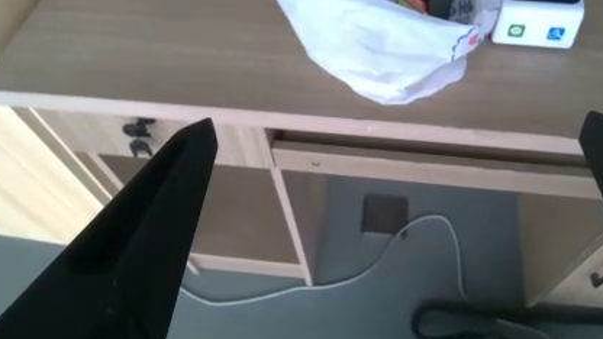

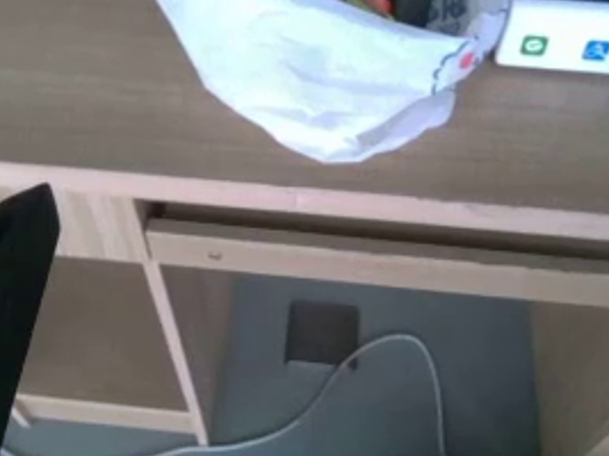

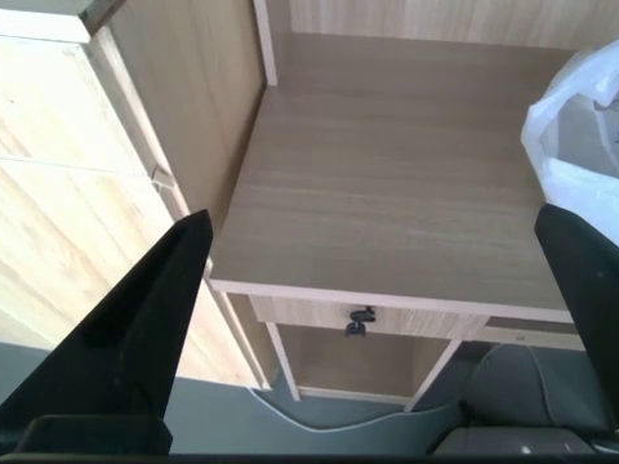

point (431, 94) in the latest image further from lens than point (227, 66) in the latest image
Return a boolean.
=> true
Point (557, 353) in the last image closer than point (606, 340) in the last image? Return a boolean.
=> false
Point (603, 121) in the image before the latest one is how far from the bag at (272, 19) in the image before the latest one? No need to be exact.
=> 25 cm
